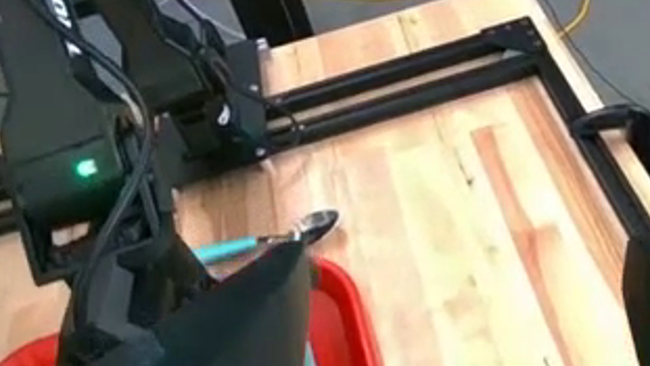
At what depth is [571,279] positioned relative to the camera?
563 mm

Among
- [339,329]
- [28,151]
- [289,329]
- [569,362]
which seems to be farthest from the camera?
[339,329]

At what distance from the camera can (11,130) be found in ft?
1.29

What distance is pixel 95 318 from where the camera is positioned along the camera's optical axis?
1.167 feet

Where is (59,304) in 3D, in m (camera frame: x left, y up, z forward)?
(0.259, -0.119, 0.703)

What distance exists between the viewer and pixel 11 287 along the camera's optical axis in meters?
0.73

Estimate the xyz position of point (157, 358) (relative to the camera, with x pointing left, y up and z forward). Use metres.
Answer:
(0.016, -0.017, 0.070)

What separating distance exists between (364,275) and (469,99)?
23.9cm

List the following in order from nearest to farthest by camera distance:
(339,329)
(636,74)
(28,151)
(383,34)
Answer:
(28,151)
(339,329)
(383,34)
(636,74)

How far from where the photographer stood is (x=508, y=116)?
27.56 inches

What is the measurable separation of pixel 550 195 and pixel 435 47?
0.25 metres

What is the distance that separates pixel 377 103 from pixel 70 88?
416mm

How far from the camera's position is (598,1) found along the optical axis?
2103 mm

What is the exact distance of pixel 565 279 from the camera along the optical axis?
56.5cm

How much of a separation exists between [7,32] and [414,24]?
0.55 meters

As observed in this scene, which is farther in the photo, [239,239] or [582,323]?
[239,239]

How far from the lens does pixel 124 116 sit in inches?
15.89

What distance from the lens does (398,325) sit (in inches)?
23.04

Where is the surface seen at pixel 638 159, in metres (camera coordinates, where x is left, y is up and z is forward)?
(-0.306, 0.022, 0.629)

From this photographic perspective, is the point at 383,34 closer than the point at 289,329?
No

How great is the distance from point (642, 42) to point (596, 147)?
1.53m

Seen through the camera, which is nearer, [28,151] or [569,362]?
[28,151]

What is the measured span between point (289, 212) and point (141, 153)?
312mm
